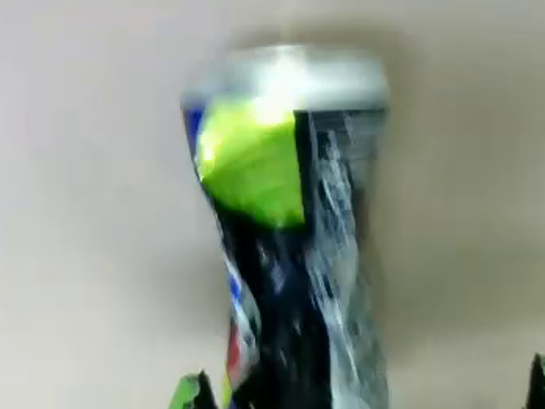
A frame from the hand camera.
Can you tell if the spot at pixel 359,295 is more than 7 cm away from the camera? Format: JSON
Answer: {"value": true}
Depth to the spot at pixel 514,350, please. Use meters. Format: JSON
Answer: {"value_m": 0.179}
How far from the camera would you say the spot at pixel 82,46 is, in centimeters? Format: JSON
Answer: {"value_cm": 16.8}
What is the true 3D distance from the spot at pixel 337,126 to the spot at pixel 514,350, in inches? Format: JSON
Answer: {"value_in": 4.5}
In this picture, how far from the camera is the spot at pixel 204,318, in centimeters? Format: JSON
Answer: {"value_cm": 19.1}
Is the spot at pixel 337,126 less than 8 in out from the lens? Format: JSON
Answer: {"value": true}
